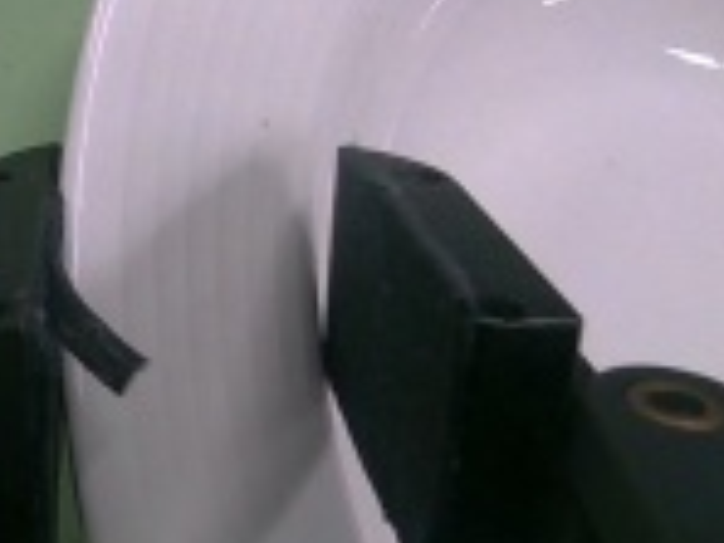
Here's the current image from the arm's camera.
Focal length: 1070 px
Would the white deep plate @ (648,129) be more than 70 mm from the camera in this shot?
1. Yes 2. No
1.
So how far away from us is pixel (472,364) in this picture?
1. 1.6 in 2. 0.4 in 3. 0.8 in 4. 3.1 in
4.
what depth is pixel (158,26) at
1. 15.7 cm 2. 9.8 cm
2.
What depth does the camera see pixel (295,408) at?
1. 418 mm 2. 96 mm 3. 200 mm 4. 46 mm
2.
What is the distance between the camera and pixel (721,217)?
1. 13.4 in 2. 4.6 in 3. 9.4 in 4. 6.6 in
4.
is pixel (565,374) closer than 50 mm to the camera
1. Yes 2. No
2.
